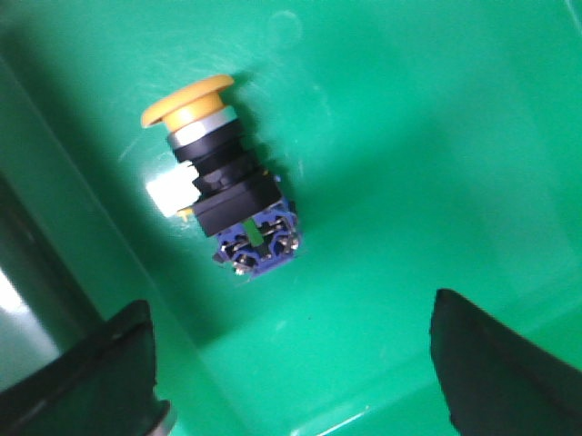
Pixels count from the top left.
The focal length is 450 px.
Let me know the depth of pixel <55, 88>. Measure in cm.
Roughly 19.4 cm.

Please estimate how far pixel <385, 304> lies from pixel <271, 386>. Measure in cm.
It's about 6.8 cm.

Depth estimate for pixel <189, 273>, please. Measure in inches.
Depth: 8.2 in.

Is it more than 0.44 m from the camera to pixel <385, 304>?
Nope

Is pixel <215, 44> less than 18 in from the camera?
Yep

